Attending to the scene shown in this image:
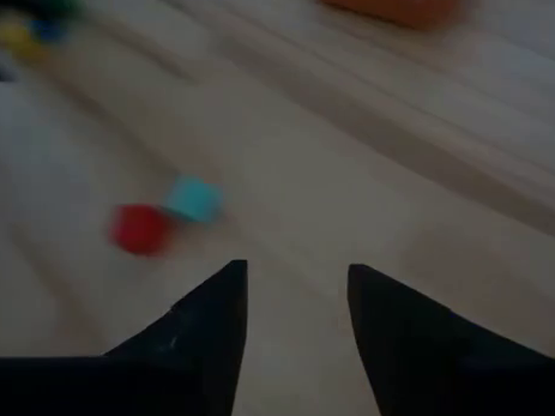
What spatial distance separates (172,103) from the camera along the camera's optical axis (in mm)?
366

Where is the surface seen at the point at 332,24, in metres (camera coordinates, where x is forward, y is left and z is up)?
(0.369, -0.052, 0.173)

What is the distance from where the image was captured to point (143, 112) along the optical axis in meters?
0.369

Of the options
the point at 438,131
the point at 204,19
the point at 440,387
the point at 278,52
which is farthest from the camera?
the point at 204,19

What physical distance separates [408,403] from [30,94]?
18.89 inches

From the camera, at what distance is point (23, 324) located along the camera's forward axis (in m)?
0.298

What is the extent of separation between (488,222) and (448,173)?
0.144ft

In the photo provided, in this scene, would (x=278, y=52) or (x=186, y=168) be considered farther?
(x=278, y=52)

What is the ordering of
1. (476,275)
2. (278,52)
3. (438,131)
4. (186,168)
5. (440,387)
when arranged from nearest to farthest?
(440,387) → (476,275) → (438,131) → (186,168) → (278,52)

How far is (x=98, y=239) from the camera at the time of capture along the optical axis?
12.50 inches

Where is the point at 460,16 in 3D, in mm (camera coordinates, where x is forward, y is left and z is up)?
(342, -159, 167)

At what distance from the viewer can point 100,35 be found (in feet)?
1.423

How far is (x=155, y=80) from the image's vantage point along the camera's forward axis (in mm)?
384

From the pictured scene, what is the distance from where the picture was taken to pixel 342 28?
0.364 m

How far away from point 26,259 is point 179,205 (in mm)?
149

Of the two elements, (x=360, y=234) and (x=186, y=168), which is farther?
(x=186, y=168)

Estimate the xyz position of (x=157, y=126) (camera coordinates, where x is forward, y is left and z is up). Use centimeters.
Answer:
(35.8, 11.1, 7.5)

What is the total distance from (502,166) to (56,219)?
35.9cm

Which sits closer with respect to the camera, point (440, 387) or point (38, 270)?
point (440, 387)

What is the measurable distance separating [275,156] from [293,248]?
0.267 feet

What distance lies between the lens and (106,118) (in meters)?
0.376

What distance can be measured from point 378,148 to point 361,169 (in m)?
0.023

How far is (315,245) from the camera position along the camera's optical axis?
0.919ft
